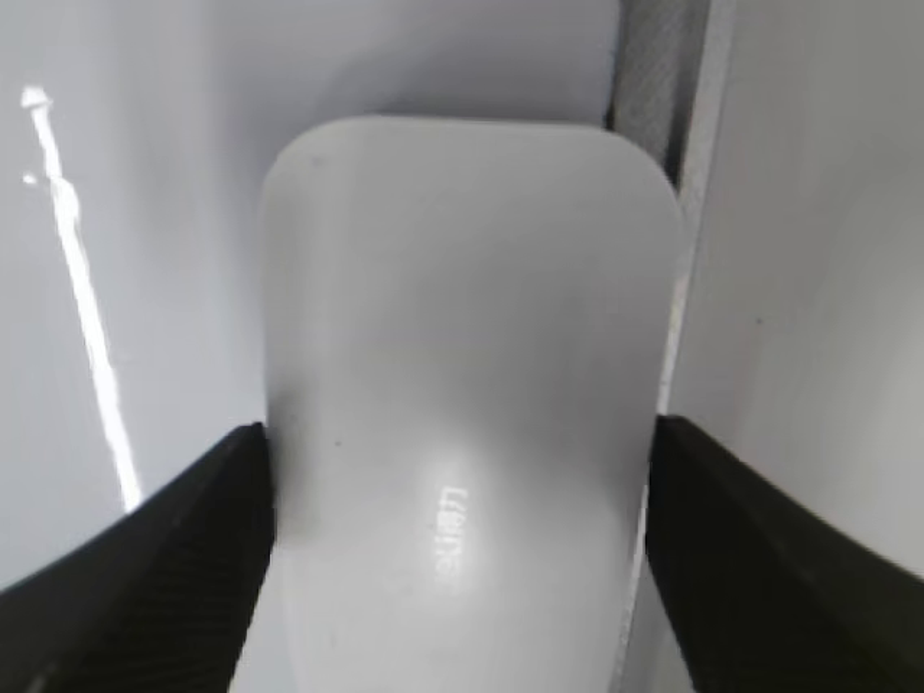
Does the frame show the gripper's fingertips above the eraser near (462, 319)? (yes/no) no
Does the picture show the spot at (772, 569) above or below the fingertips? below
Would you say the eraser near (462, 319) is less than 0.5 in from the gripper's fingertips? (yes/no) no
